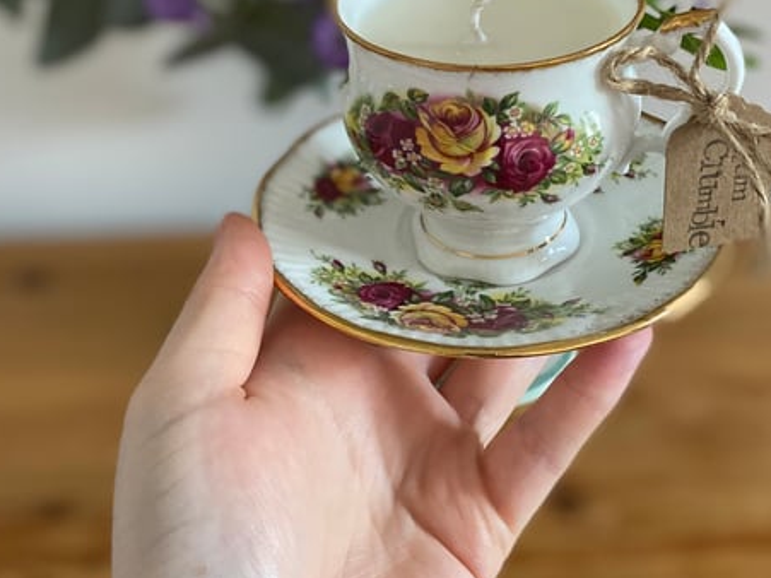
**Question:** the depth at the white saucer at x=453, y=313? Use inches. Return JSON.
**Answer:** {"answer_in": 16.6}

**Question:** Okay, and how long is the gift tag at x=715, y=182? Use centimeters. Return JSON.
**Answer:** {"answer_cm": 3.9}

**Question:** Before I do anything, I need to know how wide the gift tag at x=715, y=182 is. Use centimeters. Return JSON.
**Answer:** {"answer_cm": 2.6}

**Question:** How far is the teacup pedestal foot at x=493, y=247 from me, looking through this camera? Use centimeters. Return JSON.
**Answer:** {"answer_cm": 44.0}

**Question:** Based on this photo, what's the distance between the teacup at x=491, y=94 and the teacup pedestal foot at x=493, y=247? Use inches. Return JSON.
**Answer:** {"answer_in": 2.2}

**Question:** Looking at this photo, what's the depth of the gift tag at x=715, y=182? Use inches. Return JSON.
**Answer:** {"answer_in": 16.4}

